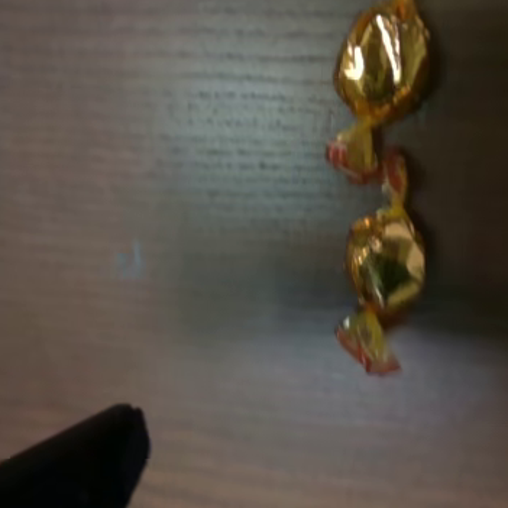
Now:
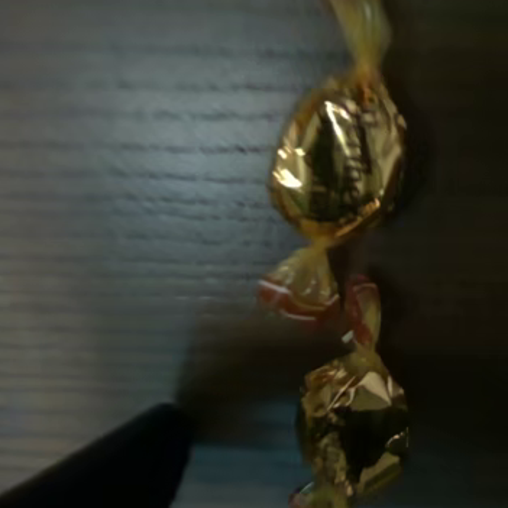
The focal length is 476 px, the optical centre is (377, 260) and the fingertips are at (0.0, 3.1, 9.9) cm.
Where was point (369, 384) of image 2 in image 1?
[397, 227]
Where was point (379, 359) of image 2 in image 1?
[405, 212]
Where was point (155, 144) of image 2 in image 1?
[250, 54]
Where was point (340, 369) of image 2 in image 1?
[377, 215]
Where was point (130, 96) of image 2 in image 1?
[233, 18]
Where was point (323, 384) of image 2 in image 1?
[364, 228]
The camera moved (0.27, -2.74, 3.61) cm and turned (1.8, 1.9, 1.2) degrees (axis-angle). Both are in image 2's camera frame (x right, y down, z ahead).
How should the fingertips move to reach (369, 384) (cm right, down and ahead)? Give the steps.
Same point in image 1: (397, 227)
Lens distortion: small
With the camera's turn undone = (397, 227) rotated by (-1.8, -1.9, -1.2) degrees = (381, 242)
Shift in y = 242 - 384 = -142 px
Pixels from centre = 242 - 260 = -18 px
Depth = (focal length * move down - pixels from centre * move ahead) / shift = (476 * (-2.74) - (-18) * 3.61) / (-142) = (-1304.24 - (-64.98)) / (-142) = -1239.26 / (-142) = 8.7 cm
Right of the camera = (x - centre x) * depth / focal length = (369 - 377) * 8.7 / 476 = -0.1 cm
Down from the camera = (y - centre y) * depth / focal length = (384 - 260) * 8.7 / 476 = 2.3 cm
From the fingertips = (right, down, depth) - fingertips = (-0.1, 2.3, 8.7) - (0.0, 3.1, 9.9) = (-0.1, -0.8, -1.2) cm
If I closed now, would that point be between the fingertips? maybe
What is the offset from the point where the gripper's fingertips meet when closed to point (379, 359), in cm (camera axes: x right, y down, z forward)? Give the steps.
Same point in image 1: (405, 212)
Lens distortion: small
With the camera's turn undone = (405, 212) rotated by (-1.8, -1.9, -1.2) degrees = (388, 227)
Shift in y = 227 - 359 = -132 px
Pixels from centre = 227 - 260 = -33 px
Depth = (focal length * move down - pixels from centre * move ahead) / shift = (476 * (-2.74) - (-33) * 3.61) / (-132) = (-1304.24 - (-119.13)) / (-132) = -1185.11 / (-132) = 9.0 cm
Right of the camera = (x - centre x) * depth / focal length = (379 - 377) * 9.0 / 476 = 0.0 cm
Down from the camera = (y - centre y) * depth / focal length = (359 - 260) * 9.0 / 476 = 1.9 cm
From the fingertips = (right, down, depth) - fingertips = (0.0, 1.9, 9.0) - (0.0, 3.1, 9.9) = (0.0, -1.2, -0.9) cm
If I closed now, would that point be between the fingertips? maybe
